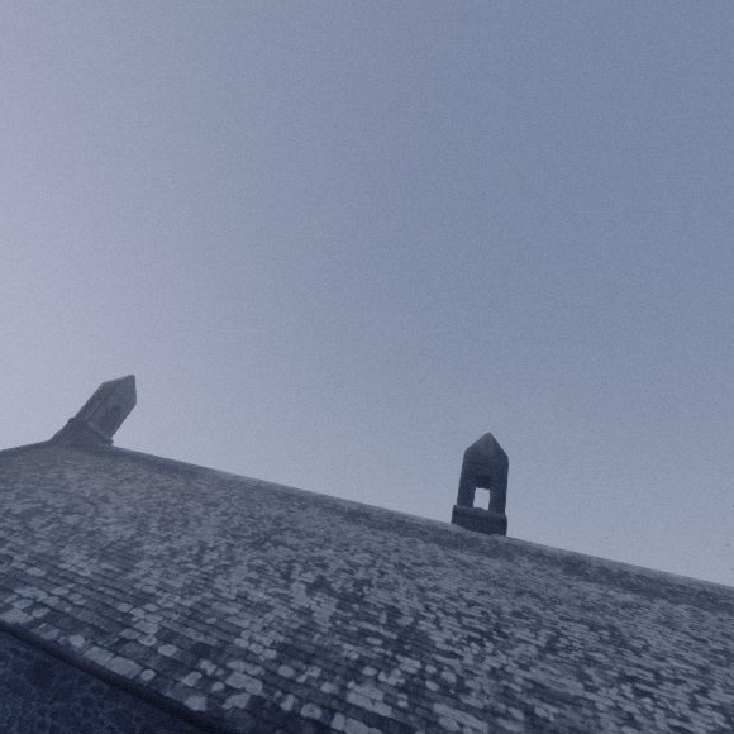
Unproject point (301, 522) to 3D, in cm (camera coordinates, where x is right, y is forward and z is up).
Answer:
(-225, 1383, -539)

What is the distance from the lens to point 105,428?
20689 millimetres

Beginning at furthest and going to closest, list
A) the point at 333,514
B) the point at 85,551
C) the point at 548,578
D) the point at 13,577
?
the point at 333,514, the point at 548,578, the point at 85,551, the point at 13,577

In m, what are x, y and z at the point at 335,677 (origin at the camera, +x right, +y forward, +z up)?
(-0.60, 7.65, -5.91)

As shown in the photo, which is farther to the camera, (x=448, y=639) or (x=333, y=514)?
(x=333, y=514)

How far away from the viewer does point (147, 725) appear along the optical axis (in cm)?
685

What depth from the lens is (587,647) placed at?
927 centimetres

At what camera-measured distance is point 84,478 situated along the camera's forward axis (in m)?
15.4

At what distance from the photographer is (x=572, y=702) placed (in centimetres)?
772

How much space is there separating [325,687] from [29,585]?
24.6 feet

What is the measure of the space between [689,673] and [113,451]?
21393 mm

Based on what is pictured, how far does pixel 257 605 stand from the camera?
9.37 m

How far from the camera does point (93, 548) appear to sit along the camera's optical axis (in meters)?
11.0

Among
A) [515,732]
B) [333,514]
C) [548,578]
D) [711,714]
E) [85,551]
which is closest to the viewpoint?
[515,732]

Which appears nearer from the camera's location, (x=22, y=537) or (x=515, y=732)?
(x=515, y=732)

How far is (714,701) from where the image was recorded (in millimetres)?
8058

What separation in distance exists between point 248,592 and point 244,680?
2451 mm

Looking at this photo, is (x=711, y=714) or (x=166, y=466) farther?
(x=166, y=466)

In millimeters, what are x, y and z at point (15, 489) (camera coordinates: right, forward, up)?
(-12510, 14095, -4432)

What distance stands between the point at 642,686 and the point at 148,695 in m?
9.42

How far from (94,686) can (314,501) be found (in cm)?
872

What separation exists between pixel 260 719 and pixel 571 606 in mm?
8193

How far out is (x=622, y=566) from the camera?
41.5 feet
